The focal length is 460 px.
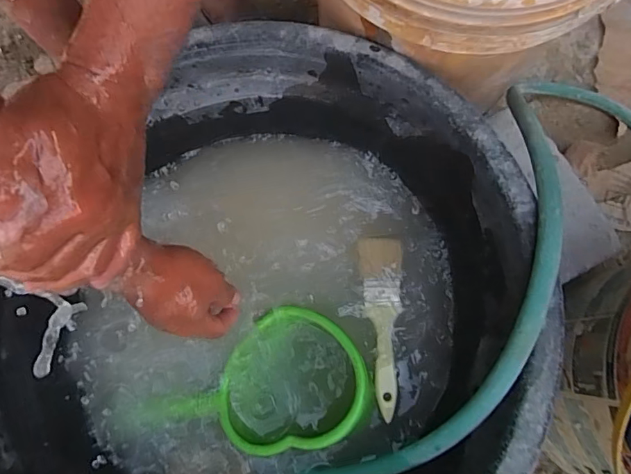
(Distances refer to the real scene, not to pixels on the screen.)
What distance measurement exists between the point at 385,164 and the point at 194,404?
0.337 m

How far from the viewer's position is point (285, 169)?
0.556 metres

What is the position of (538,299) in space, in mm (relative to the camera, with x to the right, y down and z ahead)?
(175, 49, 361)

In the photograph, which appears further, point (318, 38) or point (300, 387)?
point (300, 387)

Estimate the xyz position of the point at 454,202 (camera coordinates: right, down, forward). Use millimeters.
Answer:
(145, -36, 480)

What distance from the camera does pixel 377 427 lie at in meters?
0.473

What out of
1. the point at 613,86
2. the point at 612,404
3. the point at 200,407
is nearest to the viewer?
the point at 612,404

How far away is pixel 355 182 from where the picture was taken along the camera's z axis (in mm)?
545

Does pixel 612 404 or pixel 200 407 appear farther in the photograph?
pixel 200 407

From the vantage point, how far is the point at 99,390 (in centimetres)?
48.2

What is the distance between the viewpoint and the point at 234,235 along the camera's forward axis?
0.532 metres

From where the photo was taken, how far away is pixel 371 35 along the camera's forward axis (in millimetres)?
445

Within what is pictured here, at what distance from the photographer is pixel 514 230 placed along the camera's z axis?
400mm

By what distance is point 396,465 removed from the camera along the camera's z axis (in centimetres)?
40.7

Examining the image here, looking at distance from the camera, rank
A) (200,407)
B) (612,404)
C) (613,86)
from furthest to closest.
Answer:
(613,86) → (200,407) → (612,404)

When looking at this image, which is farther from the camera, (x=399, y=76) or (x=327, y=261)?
(x=327, y=261)

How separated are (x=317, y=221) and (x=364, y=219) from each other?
55 millimetres

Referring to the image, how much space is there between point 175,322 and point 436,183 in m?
0.303

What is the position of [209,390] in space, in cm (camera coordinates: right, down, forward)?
(-11.1, 16.1, 48.5)

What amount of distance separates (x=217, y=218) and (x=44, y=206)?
29.6 cm

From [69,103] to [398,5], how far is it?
0.259 m

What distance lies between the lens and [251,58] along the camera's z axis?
1.522ft

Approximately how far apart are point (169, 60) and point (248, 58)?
0.198 metres
